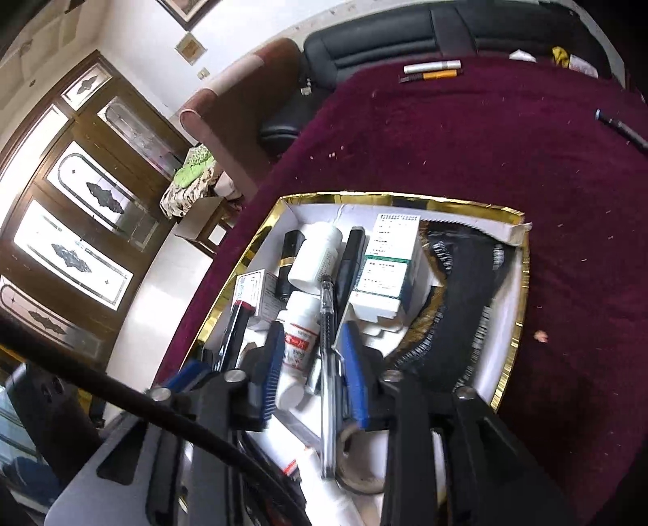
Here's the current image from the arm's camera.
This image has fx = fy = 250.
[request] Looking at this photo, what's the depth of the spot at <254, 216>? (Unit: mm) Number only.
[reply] 324
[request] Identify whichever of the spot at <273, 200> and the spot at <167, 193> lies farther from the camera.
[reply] spot at <167, 193>
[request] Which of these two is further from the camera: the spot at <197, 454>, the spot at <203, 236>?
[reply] spot at <203, 236>
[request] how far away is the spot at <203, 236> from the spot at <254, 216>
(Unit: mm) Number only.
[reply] 873
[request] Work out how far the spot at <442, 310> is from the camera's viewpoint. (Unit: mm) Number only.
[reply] 123
